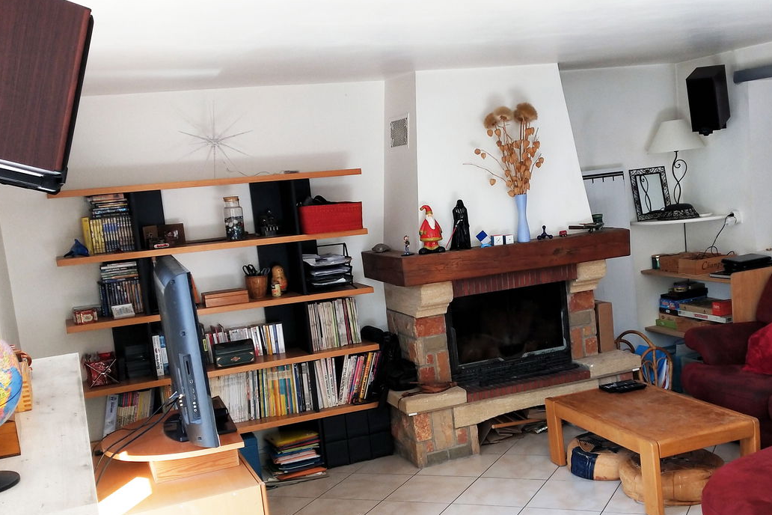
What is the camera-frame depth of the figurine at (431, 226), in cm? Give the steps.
Opposite edges: (426, 205), (432, 253)
True span across the view ≈ 28.7 cm
Span in the image = √((432 − 426)² + (253 − 205)²) = 48 px
Focal length ≈ 790 px
Depth = focal length × true span / span in the image = 790 × 28.7 / 48 = 472.4 cm
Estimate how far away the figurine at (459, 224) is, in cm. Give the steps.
Opposite edges: (457, 200), (460, 250)
True span across the view ≈ 30.2 cm
Span in the image = √((460 − 457)² + (250 − 200)²) = 50 px
Depth = focal length × true span / span in the image = 790 × 30.2 / 50 = 477.2 cm
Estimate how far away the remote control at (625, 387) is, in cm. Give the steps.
Opposite edges: (600, 389), (646, 383)
True span across the view ≈ 29.2 cm
Span in the image = √((646 − 600)² + (389 − 383)²) = 46 px
Depth = focal length × true span / span in the image = 790 × 29.2 / 46 = 501.5 cm
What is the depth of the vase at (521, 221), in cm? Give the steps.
Opposite edges: (520, 194), (523, 242)
True span across the view ≈ 32.0 cm
Span in the image = √((523 − 520)² + (242 − 194)²) = 48 px
Depth = focal length × true span / span in the image = 790 × 32.0 / 48 = 526.7 cm
